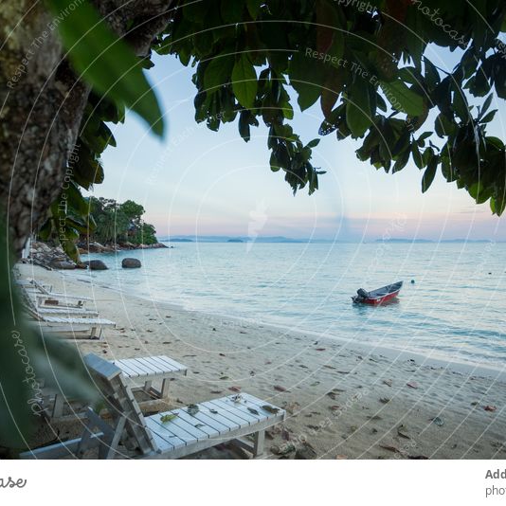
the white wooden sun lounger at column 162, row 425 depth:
3.52 m
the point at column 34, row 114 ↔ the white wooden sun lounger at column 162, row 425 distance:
2.56 m
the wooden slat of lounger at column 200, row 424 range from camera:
3.55 m
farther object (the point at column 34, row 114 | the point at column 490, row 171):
The point at column 490, row 171
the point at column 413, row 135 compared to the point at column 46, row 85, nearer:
The point at column 46, row 85
